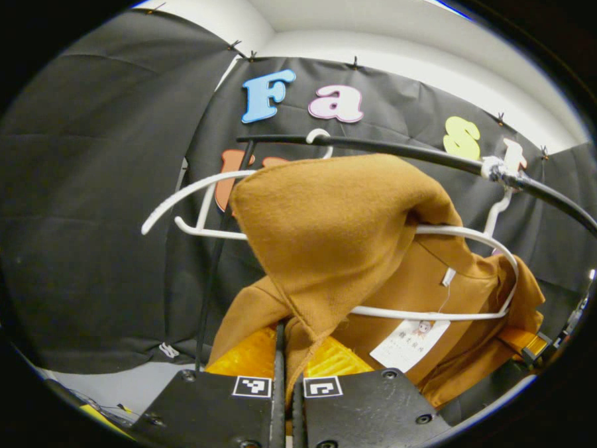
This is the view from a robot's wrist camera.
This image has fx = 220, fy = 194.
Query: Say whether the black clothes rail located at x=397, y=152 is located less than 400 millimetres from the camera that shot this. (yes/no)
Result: Yes.
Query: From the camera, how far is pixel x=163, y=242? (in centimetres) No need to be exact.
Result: 76 centimetres.
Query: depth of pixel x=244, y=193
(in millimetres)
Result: 82 millimetres.
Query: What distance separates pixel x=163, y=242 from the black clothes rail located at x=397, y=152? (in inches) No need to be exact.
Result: 35 inches.
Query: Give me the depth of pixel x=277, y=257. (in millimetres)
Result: 88 millimetres.
